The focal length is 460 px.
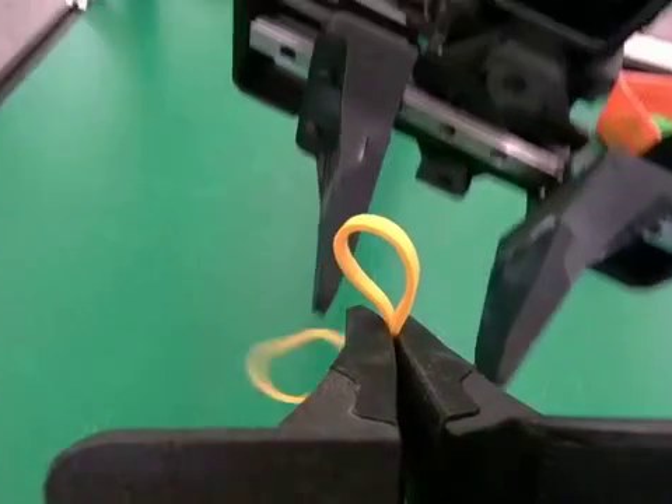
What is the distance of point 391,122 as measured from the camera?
0.130 m

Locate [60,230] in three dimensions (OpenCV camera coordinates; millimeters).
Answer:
(-177, -14, 294)

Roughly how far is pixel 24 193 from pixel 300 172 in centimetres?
19.0

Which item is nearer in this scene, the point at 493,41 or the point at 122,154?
the point at 493,41

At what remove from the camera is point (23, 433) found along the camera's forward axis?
0.749 feet

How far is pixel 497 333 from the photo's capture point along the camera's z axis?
4.90 inches

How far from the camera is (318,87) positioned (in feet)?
0.478

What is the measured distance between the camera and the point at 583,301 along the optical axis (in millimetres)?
352

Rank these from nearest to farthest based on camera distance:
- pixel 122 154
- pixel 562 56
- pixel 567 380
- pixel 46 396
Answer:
pixel 562 56 < pixel 46 396 < pixel 567 380 < pixel 122 154

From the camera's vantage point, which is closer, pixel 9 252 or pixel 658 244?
pixel 658 244

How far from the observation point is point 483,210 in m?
0.383

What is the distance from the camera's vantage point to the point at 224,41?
0.438 m

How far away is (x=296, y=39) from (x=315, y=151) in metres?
0.039

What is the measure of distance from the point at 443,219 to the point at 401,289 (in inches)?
3.25

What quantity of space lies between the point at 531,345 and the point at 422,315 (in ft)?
0.651

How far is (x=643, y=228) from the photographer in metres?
0.133

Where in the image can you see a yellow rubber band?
(378,266)

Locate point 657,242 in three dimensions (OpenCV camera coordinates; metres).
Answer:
(0.117, -0.003, 0.162)
